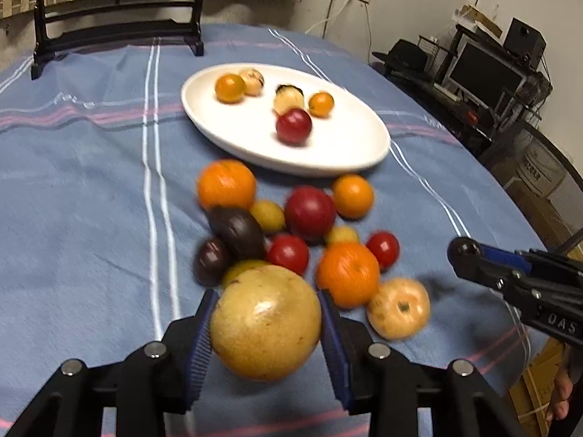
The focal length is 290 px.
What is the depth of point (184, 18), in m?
0.94
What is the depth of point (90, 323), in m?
0.14
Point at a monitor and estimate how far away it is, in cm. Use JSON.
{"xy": [487, 70], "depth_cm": 99.7}
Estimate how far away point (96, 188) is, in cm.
21.5
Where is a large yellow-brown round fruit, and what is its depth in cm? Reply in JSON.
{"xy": [266, 323], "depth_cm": 9.6}
